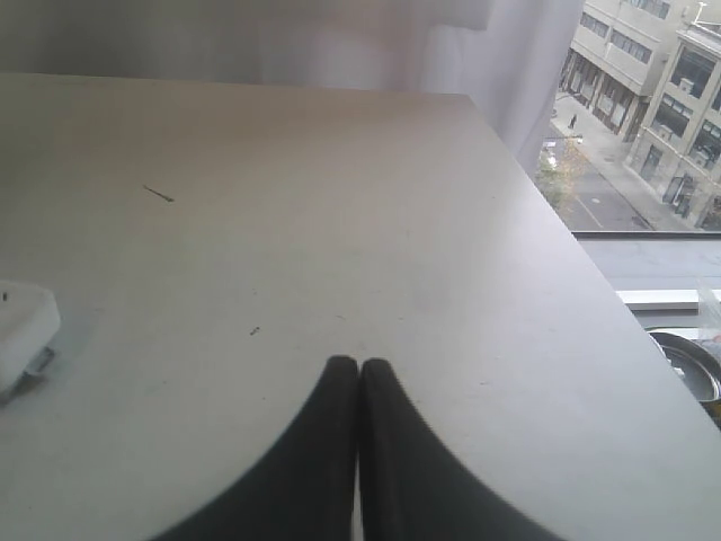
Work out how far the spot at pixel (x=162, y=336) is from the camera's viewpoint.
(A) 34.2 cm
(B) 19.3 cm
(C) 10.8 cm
(A)
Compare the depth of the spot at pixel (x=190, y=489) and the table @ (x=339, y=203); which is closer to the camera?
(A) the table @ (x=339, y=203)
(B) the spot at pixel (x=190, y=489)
(B)
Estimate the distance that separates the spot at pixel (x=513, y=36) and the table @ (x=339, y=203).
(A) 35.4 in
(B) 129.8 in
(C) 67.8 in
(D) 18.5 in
(D)
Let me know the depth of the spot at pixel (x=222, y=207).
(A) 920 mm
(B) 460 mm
(B)
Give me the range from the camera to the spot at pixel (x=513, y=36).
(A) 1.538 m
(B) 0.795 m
(B)
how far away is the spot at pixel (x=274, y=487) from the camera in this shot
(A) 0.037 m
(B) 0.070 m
(B)
